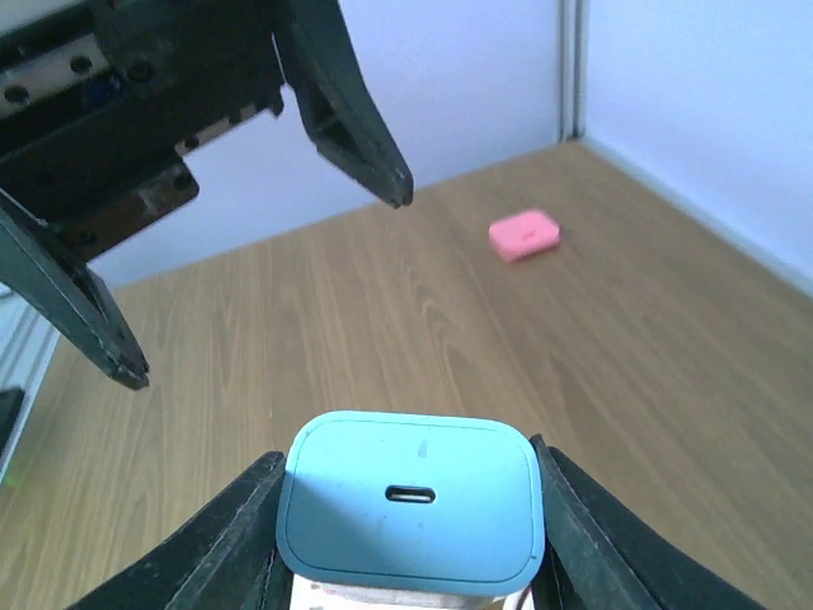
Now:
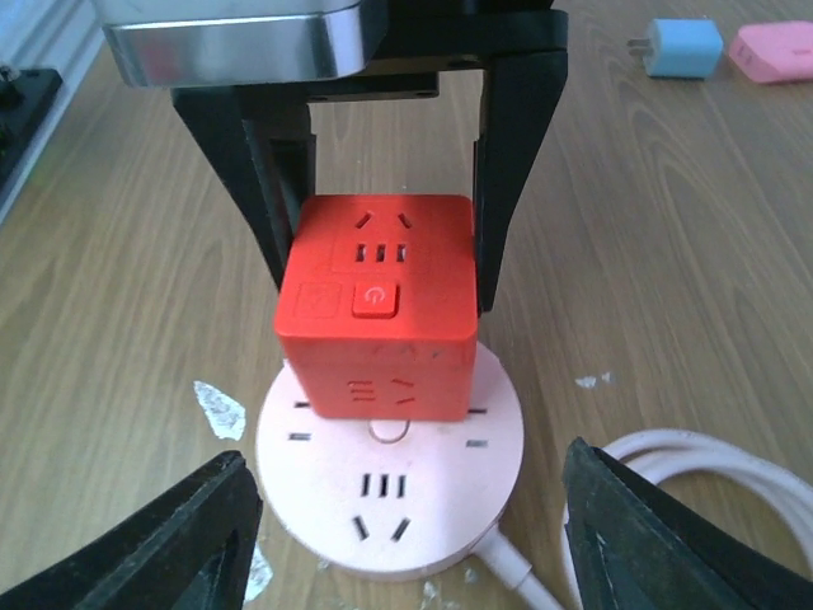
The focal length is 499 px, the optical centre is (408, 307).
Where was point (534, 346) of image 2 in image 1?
hidden
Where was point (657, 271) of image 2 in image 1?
hidden
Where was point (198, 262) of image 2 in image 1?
[130, 514]
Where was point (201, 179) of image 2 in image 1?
[129, 446]
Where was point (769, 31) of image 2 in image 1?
[508, 224]
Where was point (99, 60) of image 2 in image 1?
[52, 363]
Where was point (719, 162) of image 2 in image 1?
[484, 332]
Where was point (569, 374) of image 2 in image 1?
hidden
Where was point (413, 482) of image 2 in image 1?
out of view
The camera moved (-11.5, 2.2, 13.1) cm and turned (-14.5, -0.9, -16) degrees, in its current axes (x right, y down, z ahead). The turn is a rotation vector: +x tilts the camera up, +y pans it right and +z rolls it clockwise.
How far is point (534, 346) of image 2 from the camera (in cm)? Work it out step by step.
Match in image 1: hidden, so can't triangulate
Depth: about 23.9 cm
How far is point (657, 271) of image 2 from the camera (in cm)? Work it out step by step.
Match in image 1: hidden, so can't triangulate
Depth: about 26.4 cm
